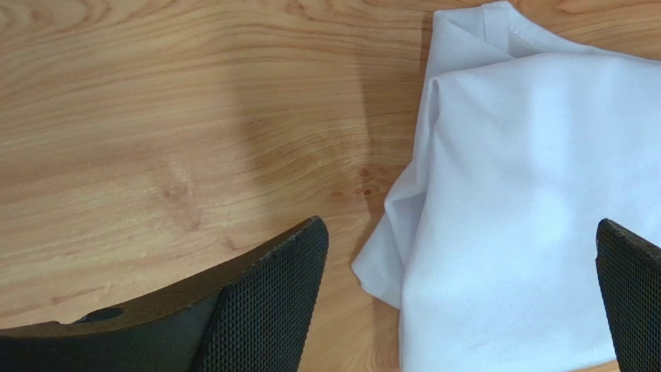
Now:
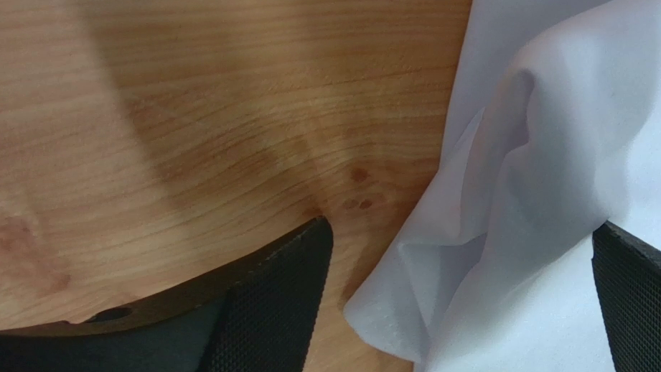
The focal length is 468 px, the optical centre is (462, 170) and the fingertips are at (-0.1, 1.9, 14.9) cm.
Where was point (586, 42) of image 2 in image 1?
[473, 83]
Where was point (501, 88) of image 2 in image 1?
[432, 110]
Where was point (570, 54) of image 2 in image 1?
[465, 88]
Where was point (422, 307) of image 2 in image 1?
[400, 248]
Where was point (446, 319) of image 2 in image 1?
[413, 250]
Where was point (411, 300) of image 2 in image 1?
[394, 247]
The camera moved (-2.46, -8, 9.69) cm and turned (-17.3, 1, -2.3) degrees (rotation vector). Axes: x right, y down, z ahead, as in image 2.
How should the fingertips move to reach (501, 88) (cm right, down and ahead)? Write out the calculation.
Match in image 1: (432, 110)
Lens distortion: small
With the camera's turn undone = (432, 110) rotated by (17.3, -1, 2.3) degrees = (426, -46)
Parallax in y = -46 - 88 = -134 px
Pixels from centre = -46 - 170 = -216 px
Depth = (focal length × move down - pixels from centre × move ahead) / parallax = (468 × (-8) - (-216) × 9.69) / (-134) = (-3744 - (-2093.04)) / (-134) = -1650.96 / (-134) = 12.3 cm
Right of the camera = (x - centre x) × depth / focal length = (501 - 462) × 12.3 / 468 = 1.0 cm
Down from the camera = (y - centre y) × depth / focal length = (88 - 170) × 12.3 / 468 = -2.2 cm
From the fingertips = (right, down, depth) - fingertips = (1.0, -2.2, 12.3) - (-0.1, 1.9, 14.9) = (1.1, -4.1, -2.6) cm
Would the fingertips close on that exact spot? no
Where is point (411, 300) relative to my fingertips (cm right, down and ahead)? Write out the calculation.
Match in image 1: (394, 247)
Lens distortion: small
With the camera's turn undone = (394, 247) rotated by (17.3, -1, 2.3) degrees = (386, 102)
Parallax in y = 102 - 300 = -198 px
Pixels from centre = 102 - 170 = -68 px
Depth = (focal length × move down - pixels from centre × move ahead) / parallax = (468 × (-8) - (-68) × 9.69) / (-198) = (-3744 - (-658.92)) / (-198) = -3085.08 / (-198) = 15.6 cm
Right of the camera = (x - centre x) × depth / focal length = (411 - 462) × 15.6 / 468 = -1.7 cm
Down from the camera = (y - centre y) × depth / focal length = (300 - 170) × 15.6 / 468 = 4.3 cm
From the fingertips = (right, down, depth) - fingertips = (-1.7, 4.3, 15.6) - (-0.1, 1.9, 14.9) = (-1.6, 2.4, 0.7) cm
Would the fingertips close on that exact spot? no
